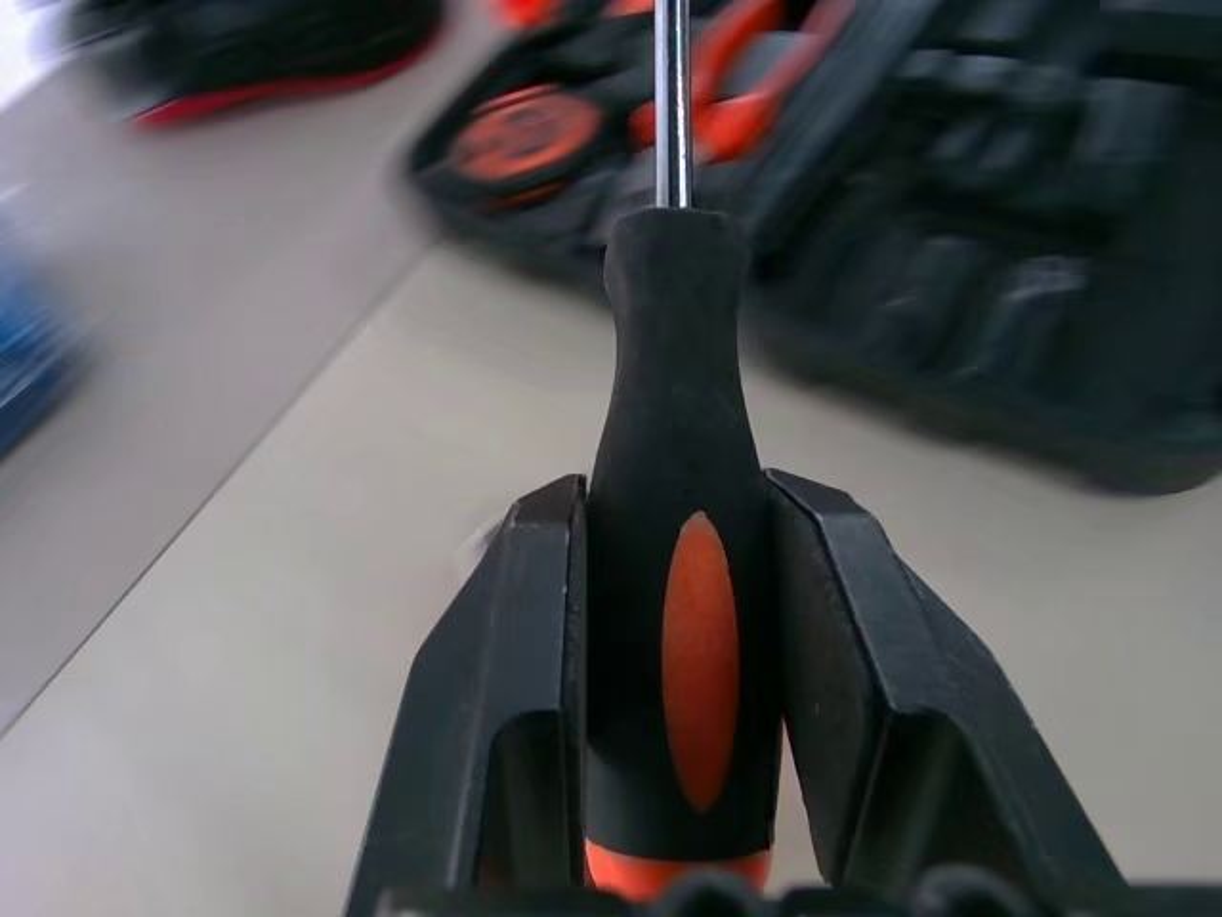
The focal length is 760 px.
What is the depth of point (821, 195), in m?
0.236
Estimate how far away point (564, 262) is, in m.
0.261
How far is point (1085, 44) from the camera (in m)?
0.242
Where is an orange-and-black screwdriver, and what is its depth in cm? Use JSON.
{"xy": [684, 696], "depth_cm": 7.7}
